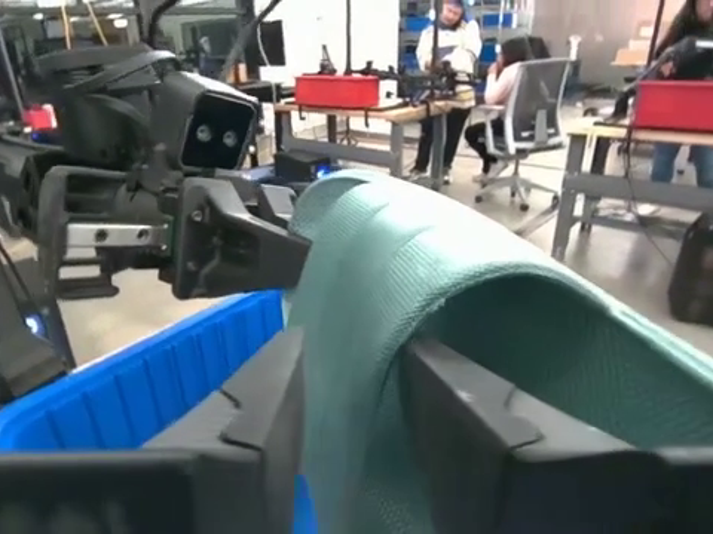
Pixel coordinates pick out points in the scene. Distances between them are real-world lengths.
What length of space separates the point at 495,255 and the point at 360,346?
0.114ft

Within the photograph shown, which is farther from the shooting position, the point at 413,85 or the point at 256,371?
the point at 413,85

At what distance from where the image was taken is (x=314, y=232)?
0.221 meters

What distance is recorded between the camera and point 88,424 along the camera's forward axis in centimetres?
43.4

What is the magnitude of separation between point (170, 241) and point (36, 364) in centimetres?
42.0

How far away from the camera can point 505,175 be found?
14.777 feet

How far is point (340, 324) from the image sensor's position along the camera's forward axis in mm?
121

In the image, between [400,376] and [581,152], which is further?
[581,152]

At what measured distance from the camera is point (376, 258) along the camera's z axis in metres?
0.115

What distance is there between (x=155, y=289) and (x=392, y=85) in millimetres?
2292

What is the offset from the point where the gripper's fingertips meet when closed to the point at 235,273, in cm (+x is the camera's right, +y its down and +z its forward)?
(-6.2, -1.4, 12.8)

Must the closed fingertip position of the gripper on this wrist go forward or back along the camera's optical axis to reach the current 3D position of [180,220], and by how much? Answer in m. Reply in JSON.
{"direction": "forward", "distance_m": 0.119}

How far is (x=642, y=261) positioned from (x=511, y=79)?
152.6 cm

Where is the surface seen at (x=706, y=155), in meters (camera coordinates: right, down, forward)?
(1.824, -0.587, 2.661)

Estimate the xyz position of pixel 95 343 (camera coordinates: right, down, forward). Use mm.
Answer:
(-1286, 378, 2277)

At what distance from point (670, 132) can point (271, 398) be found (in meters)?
2.885

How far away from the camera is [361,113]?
3377mm

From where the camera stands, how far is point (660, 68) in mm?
2655

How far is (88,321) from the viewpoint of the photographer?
2464mm

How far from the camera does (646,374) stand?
0.358 feet

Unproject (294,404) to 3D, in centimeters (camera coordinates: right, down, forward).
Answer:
(-1.1, 2.5, 8.6)

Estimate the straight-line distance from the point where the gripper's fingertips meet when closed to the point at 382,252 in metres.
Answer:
0.022

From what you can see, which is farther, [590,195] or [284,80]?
[284,80]

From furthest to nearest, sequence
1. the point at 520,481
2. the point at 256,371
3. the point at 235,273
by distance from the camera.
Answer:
the point at 235,273
the point at 256,371
the point at 520,481

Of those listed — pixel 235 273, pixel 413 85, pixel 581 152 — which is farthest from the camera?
pixel 413 85

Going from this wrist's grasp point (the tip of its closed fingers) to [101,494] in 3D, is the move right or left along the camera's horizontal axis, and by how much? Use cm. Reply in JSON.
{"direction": "left", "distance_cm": 2.0}

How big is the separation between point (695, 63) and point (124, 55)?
318.8cm
